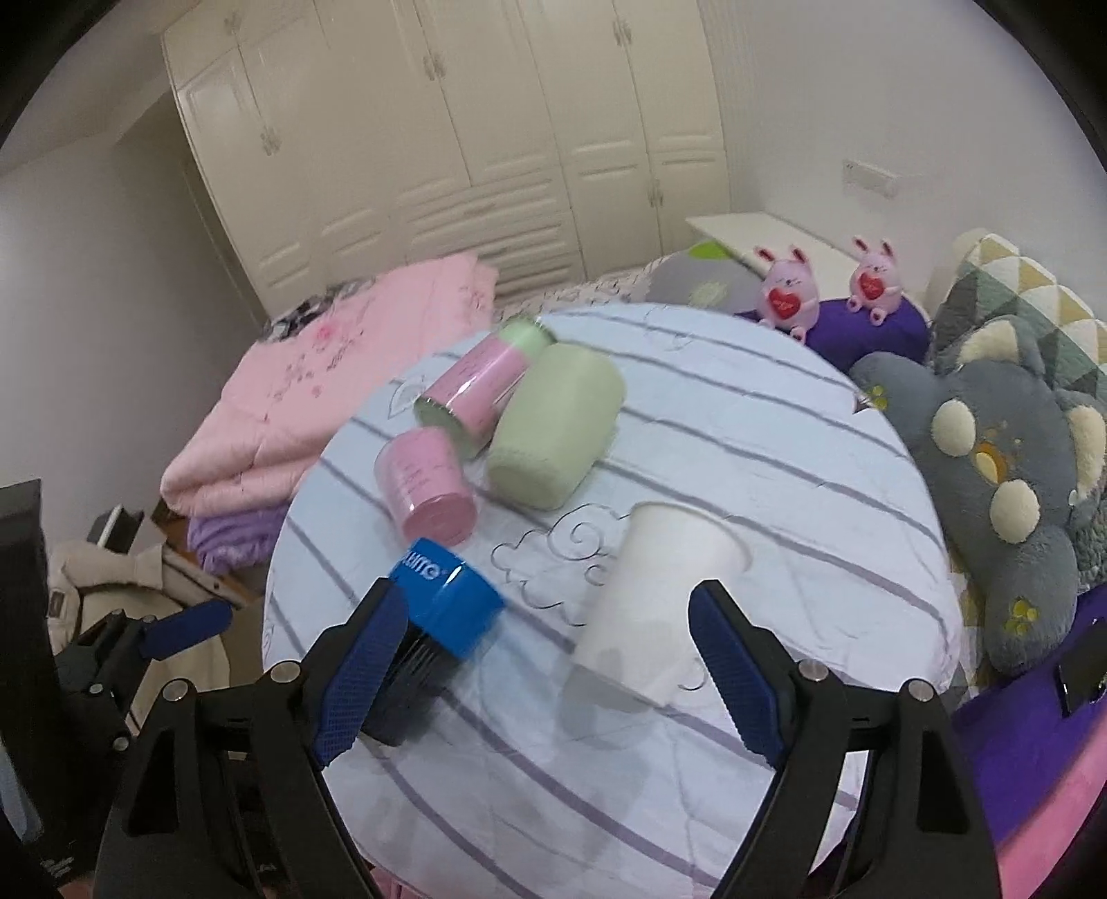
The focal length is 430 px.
the green cup at pixel [555, 429] physical width: 0.075 meters
the green cup at pixel [555, 429] max extent: 0.119 meters
the white paper cup at pixel [636, 641]-the pink can at pixel [428, 497] closer to camera: the white paper cup
the green cup at pixel [555, 429] depth: 0.274 meters
